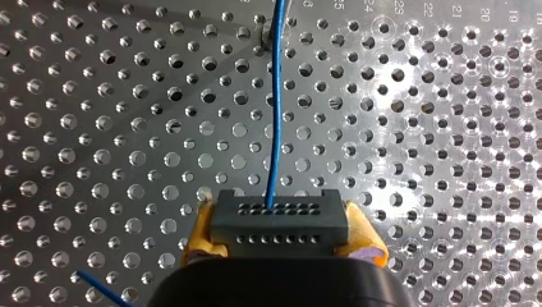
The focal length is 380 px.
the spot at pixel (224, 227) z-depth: 11 centimeters
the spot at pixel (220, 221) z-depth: 12 centimeters
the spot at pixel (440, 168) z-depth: 25 centimeters
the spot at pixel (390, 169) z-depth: 25 centimeters
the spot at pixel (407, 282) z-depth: 25 centimeters
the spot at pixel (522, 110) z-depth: 26 centimeters
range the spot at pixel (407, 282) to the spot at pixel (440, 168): 8 centimeters
